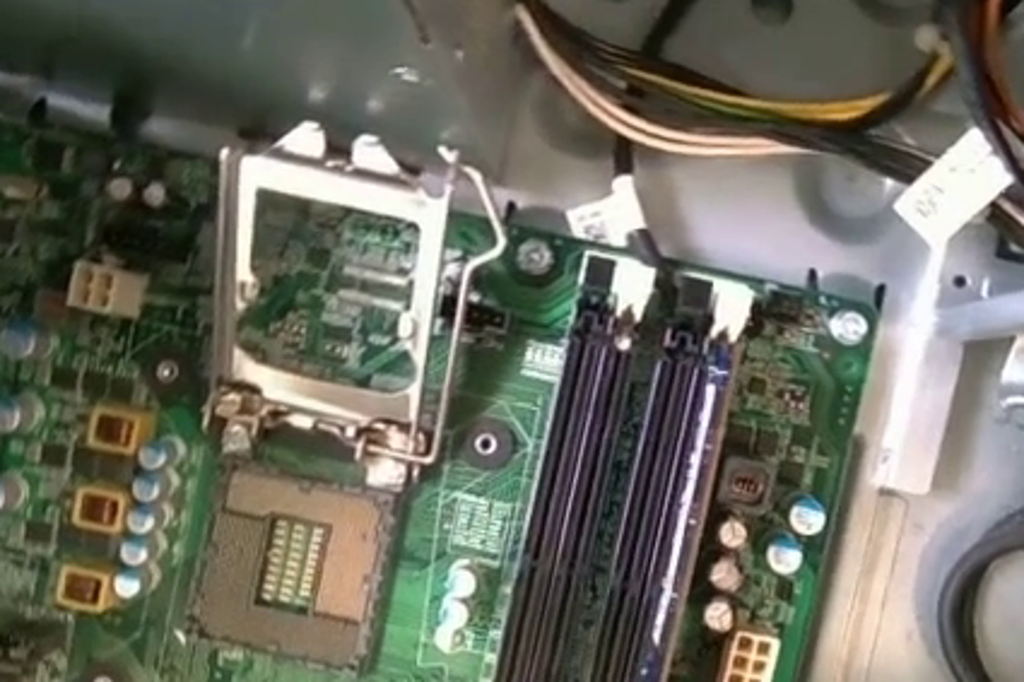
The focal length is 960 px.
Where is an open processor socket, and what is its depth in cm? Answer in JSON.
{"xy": [302, 553], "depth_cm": 21.7}
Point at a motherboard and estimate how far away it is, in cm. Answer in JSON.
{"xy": [51, 642], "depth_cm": 21.7}
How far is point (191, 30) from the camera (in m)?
0.149
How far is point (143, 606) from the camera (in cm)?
21.8
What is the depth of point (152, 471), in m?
0.213
